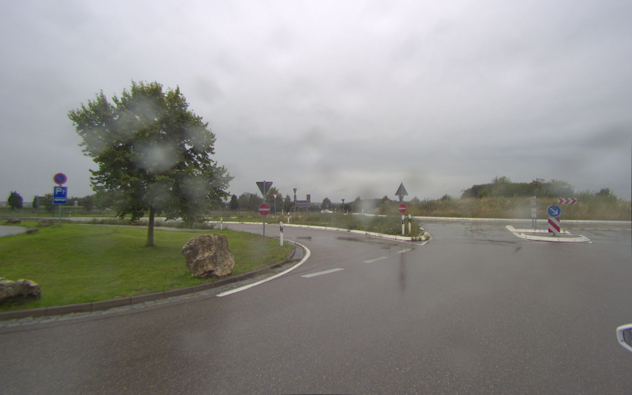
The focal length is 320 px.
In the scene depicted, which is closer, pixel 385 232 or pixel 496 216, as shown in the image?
pixel 385 232

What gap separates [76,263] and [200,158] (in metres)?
5.25

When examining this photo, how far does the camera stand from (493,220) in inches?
1258

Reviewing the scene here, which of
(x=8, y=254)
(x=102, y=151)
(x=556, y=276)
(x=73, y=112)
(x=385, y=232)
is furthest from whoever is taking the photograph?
(x=385, y=232)

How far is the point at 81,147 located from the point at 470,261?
12124 mm

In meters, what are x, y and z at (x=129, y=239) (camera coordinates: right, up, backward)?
(-7.79, -1.56, -13.38)

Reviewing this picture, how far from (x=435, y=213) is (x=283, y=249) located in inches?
1096

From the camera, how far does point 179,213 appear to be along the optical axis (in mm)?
10904

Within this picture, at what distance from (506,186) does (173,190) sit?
47.8m

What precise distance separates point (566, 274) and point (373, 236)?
45.2ft

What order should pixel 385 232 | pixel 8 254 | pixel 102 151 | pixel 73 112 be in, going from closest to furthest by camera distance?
1. pixel 8 254
2. pixel 102 151
3. pixel 73 112
4. pixel 385 232

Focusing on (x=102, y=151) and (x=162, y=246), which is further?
(x=162, y=246)

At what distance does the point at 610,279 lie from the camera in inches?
270

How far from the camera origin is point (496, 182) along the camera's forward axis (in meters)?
50.0

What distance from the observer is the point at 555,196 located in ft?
103

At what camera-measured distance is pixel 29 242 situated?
9965 millimetres

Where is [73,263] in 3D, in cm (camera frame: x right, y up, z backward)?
(-611, -153, -809)

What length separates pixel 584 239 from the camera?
50.5 ft

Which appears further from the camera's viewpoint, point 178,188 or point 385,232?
point 385,232

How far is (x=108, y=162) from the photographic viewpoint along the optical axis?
1017cm

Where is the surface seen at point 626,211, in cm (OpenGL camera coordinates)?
(2762, -103, -2909)

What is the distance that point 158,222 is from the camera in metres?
35.2

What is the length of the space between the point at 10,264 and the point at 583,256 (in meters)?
15.4
